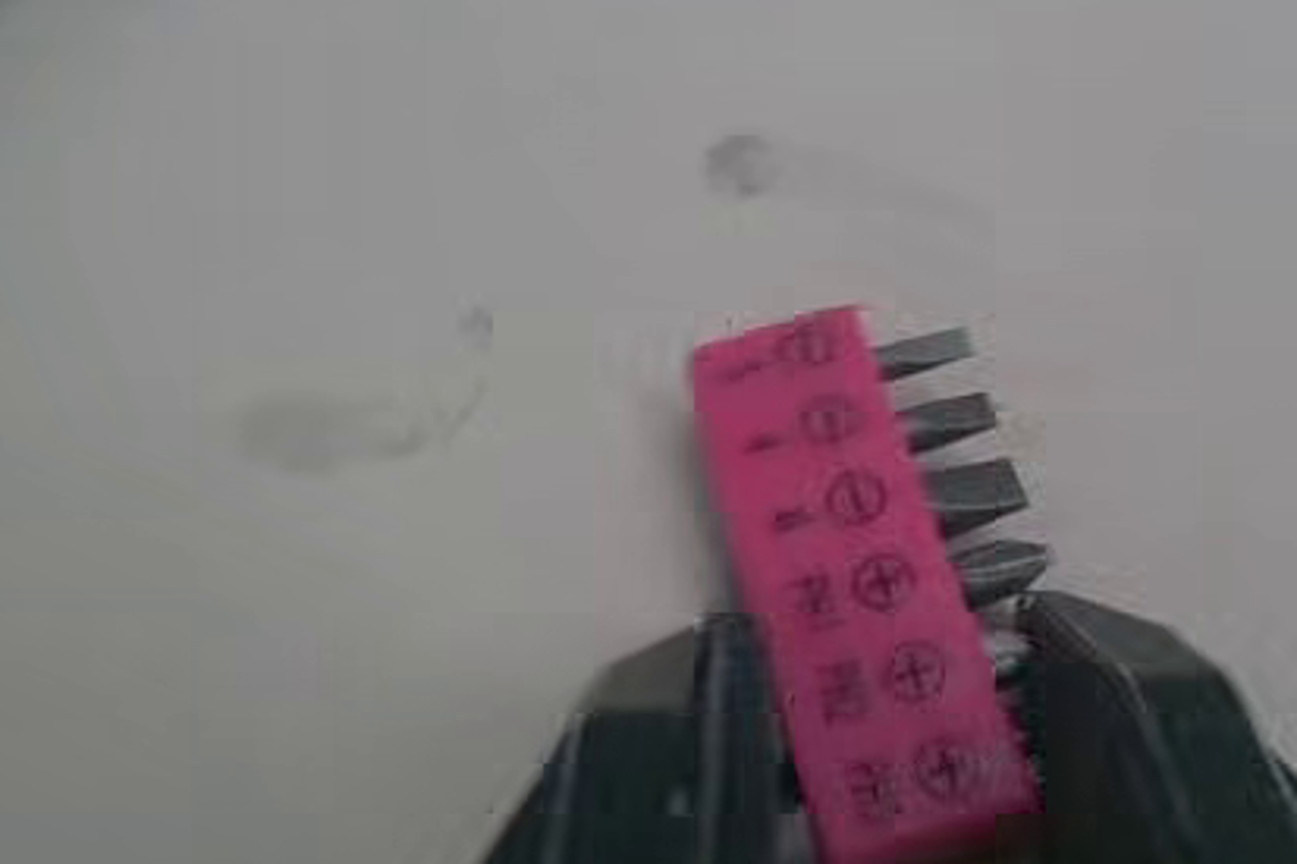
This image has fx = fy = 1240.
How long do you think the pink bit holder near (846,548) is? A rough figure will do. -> 0.05 m
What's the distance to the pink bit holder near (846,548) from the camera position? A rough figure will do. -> 0.10 m
